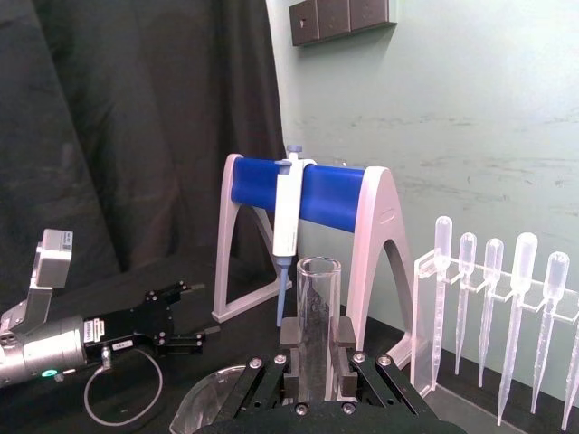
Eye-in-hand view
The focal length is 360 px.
(1) At what distance from the camera does the test tube @ (316, 306) appear? (Unit: centimetres) Reply in plain English.
Solution: 14.2 centimetres, roughly.
(2) From where the camera stands, is the point at (224, 117) or the point at (433, 56) closer? Reply in plain English.
Solution: The point at (433, 56), by the look of it.
(3) Ranking the point at (195, 390) and the point at (128, 207) by distance from the camera, which comes out farther? Reply in plain English.
Solution: The point at (128, 207), it's more distant.
(4) How much distance lies between the test tube @ (316, 306) and the point at (505, 155), point to point? (Unit: centimetres) Reply in plain English.
Solution: My estimate is 63.1 centimetres.
